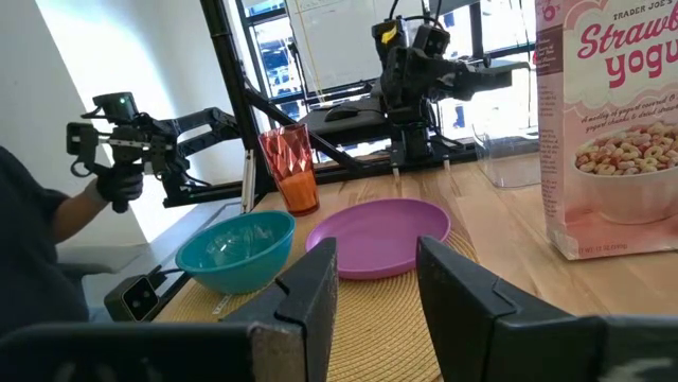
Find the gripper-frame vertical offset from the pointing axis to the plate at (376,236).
Down by 0.176m
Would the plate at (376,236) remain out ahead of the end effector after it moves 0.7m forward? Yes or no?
No
